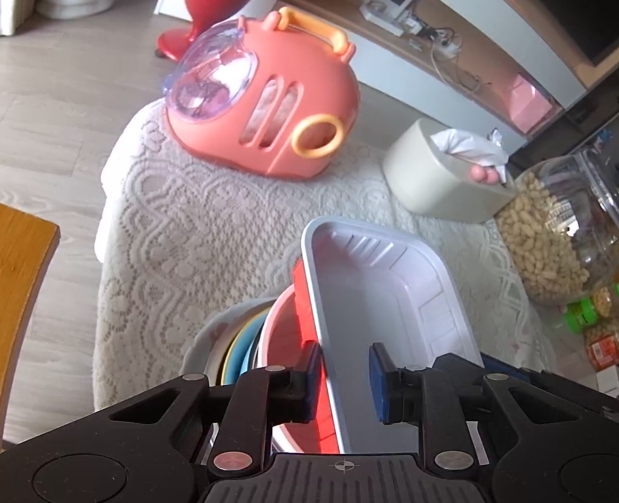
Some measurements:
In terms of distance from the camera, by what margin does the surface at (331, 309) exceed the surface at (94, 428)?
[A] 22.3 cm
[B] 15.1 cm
[B] 15.1 cm
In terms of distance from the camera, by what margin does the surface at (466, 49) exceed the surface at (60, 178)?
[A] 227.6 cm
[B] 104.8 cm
[B] 104.8 cm
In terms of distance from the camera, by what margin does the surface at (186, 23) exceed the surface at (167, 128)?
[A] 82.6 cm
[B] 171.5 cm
[A] 82.6 cm
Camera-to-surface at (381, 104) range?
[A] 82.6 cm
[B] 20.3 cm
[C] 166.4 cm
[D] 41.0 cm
[C] 166.4 cm
